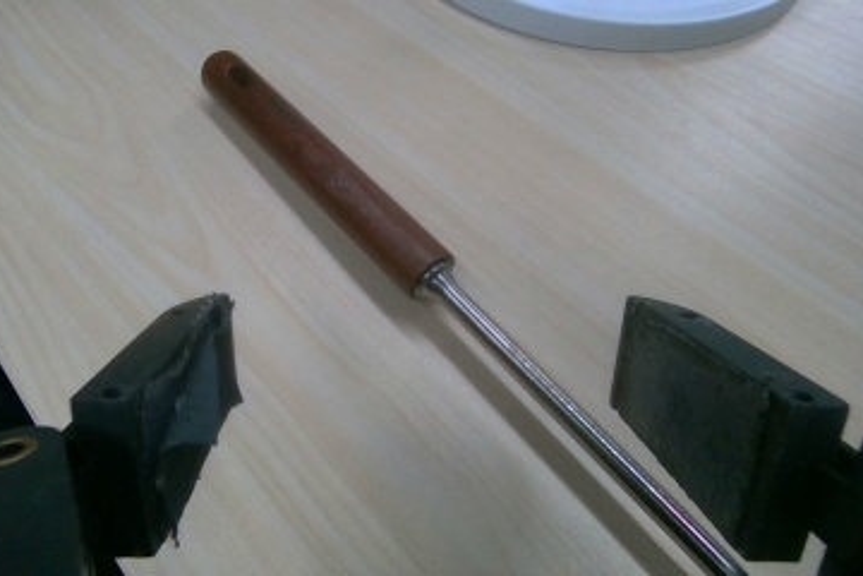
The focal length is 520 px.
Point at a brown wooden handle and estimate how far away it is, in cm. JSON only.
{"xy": [391, 236], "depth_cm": 14.5}
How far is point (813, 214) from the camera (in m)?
0.173
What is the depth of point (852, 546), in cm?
5.9
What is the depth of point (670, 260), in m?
0.164
